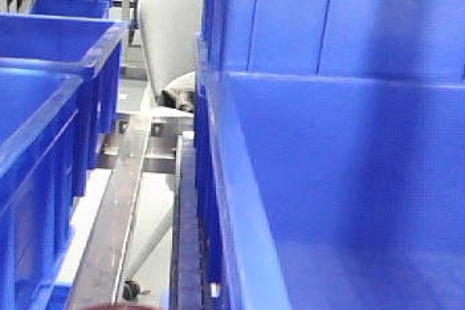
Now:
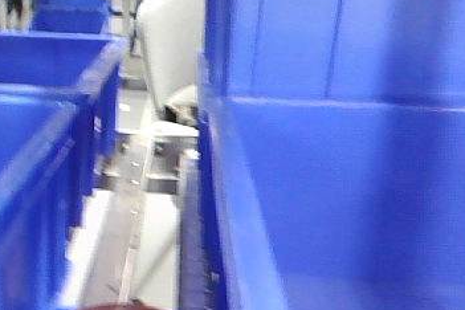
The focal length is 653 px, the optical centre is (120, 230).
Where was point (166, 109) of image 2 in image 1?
[164, 94]
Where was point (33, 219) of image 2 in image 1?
[43, 176]
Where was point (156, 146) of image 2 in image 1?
[155, 127]
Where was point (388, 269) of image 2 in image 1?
[372, 237]
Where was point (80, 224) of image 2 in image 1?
[82, 193]
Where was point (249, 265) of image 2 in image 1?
[240, 201]
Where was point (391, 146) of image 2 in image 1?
[376, 120]
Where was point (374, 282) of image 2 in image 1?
[358, 249]
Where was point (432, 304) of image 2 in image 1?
[411, 268]
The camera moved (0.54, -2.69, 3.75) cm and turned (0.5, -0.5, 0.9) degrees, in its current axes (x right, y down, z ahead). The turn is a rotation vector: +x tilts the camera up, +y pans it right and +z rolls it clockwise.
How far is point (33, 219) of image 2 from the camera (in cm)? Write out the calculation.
Same point in image 1: (43, 176)
Lens distortion: small
Corrected for the turn = (43, 176) rotated by (-0.5, 0.5, -0.9) degrees = (48, 183)
Parallax in y = 183 - 219 = -36 px
Pixels from centre = 183 - 230 = -47 px
Depth = (focal length * move down - pixels from centre * move ahead) / parallax = (653 * (-2.69) - (-47) * 3.75) / (-36) = (-1756.57 - (-176.25)) / (-36) = -1580.32 / (-36) = 43.9 cm
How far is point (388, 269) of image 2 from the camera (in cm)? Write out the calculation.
Same point in image 1: (372, 237)
Lens distortion: small
Corrected for the turn = (372, 237) rotated by (-0.5, 0.5, -0.9) degrees = (379, 239)
Parallax in y = 239 - 269 = -30 px
Pixels from centre = 239 - 230 = 9 px
Depth = (focal length * move down - pixels from centre * move ahead) / parallax = (653 * (-2.69) - 9 * 3.75) / (-30) = (-1756.57 - 33.75) / (-30) = -1790.32 / (-30) = 59.7 cm
